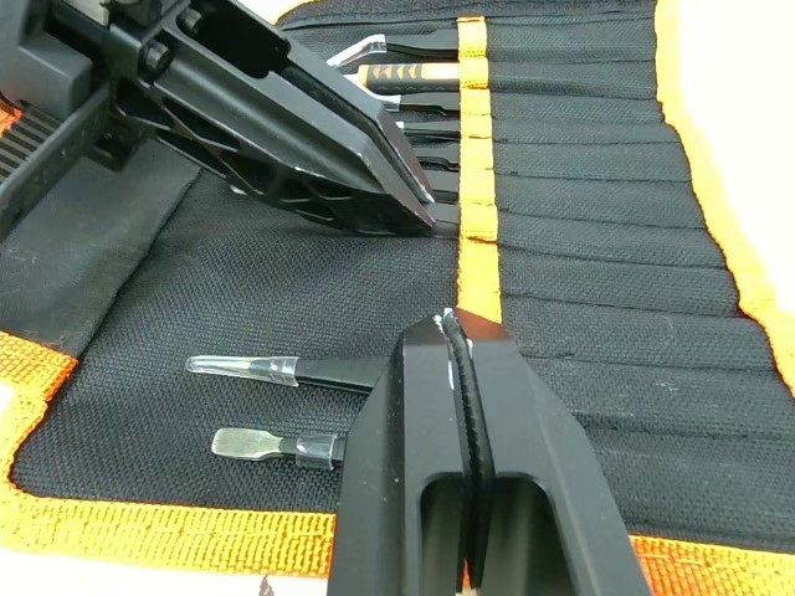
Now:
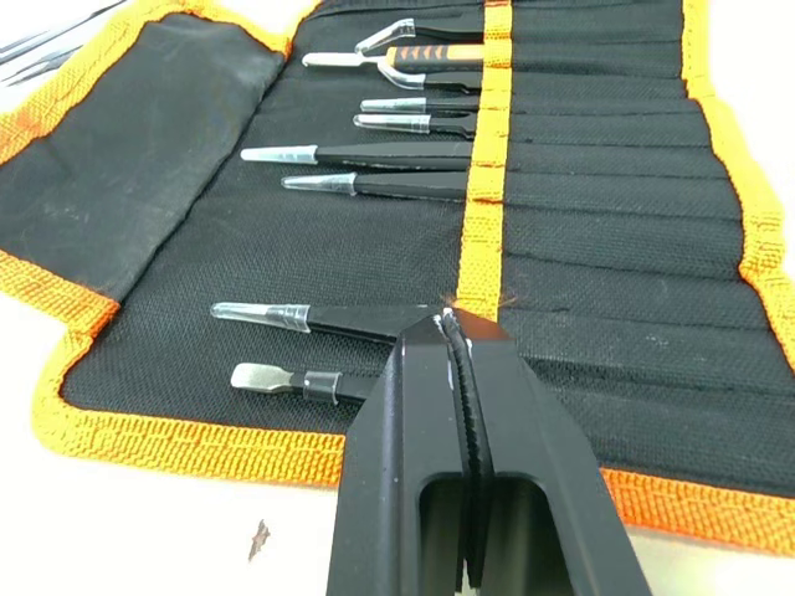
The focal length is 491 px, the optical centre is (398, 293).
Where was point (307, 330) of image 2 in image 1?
[295, 384]
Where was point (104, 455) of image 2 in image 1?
[70, 550]
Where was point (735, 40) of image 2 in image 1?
[705, 63]
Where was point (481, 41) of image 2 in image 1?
[456, 59]
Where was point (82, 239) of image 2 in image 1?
[29, 283]
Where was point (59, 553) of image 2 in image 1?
out of view
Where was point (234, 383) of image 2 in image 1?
[216, 449]
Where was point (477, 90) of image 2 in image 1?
[455, 112]
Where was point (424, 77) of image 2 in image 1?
[399, 98]
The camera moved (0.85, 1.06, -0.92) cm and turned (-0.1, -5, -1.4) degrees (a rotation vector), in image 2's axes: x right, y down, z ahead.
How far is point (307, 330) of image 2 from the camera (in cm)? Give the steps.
In image 1: (295, 384)
Lens distortion: small
Without the rotation = (295, 384) rotated by (0.1, 5, 1.4) degrees = (337, 380)
Shift in y = 380 - 330 = 50 px
Pixels from centre = 380 - 293 = 87 px
Depth = (focal length * move down - pixels from centre * move ahead) / shift = (491 * 1.06 - 87 * (-0.92)) / 50 = (520.46 - (-80.04)) / 50 = 600.5 / 50 = 12.0 cm
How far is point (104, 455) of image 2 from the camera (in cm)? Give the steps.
In image 1: (70, 550)
Lens distortion: small
Without the rotation = (70, 550) rotated by (0.1, 5, 1.4) degrees = (123, 528)
Shift in y = 528 - 455 = 73 px
Pixels from centre = 528 - 293 = 235 px
Depth = (focal length * move down - pixels from centre * move ahead) / shift = (491 * 1.06 - 235 * (-0.92)) / 73 = (520.46 - (-216.2)) / 73 = 736.66 / 73 = 10.1 cm
